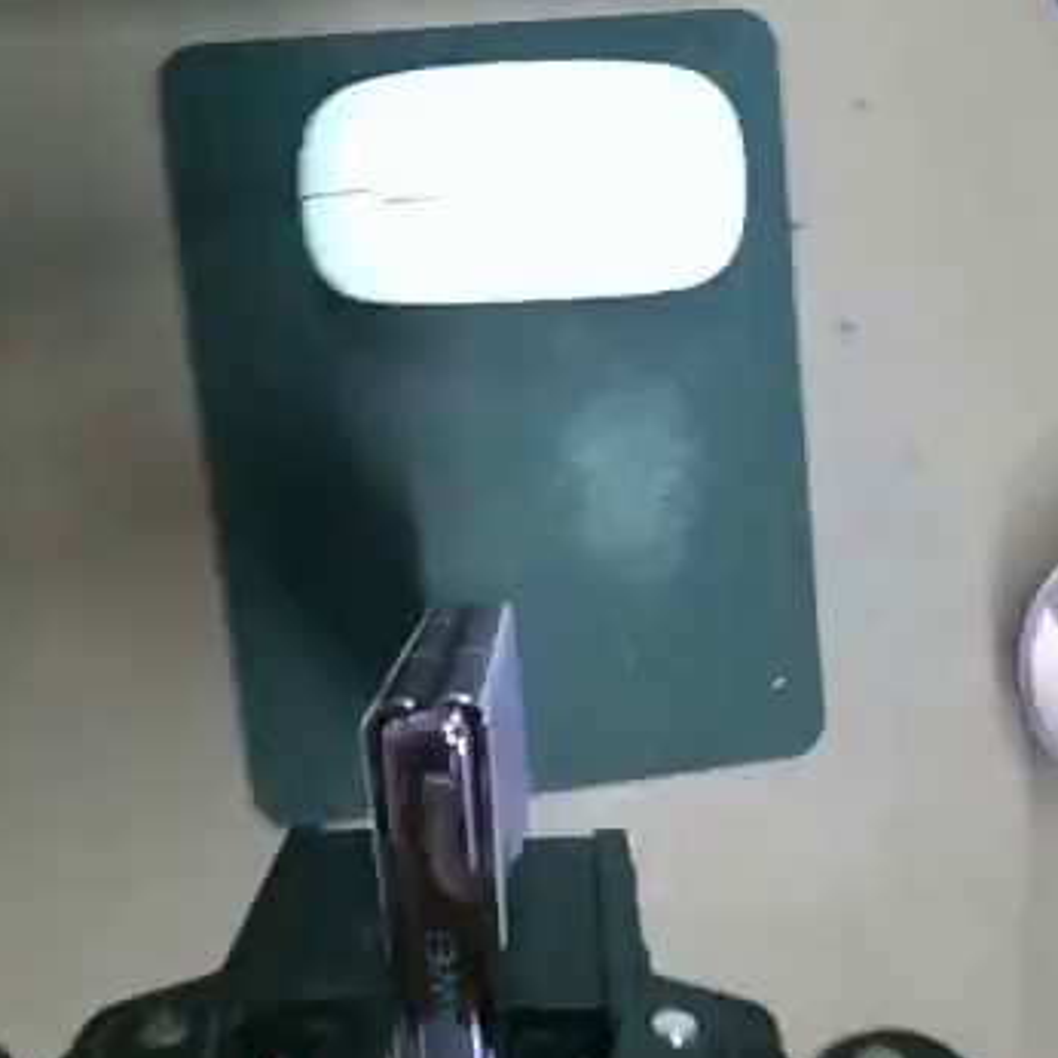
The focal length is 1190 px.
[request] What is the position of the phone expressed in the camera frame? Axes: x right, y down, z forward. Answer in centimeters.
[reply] [-0.8, 2.4, 12.0]
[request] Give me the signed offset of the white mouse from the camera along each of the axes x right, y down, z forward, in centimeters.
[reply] [-0.3, -8.4, 28.9]
